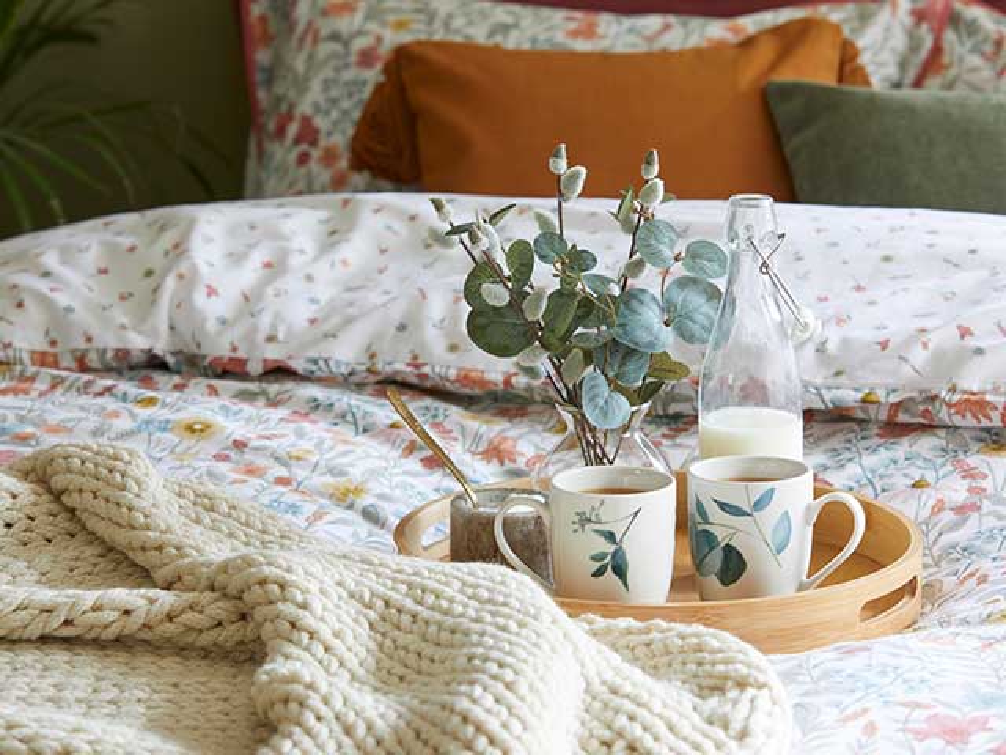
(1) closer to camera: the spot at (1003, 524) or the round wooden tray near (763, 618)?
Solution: the round wooden tray near (763, 618)
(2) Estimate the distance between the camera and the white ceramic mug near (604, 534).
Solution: approximately 1.52 m
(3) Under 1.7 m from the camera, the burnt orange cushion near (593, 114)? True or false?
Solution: false
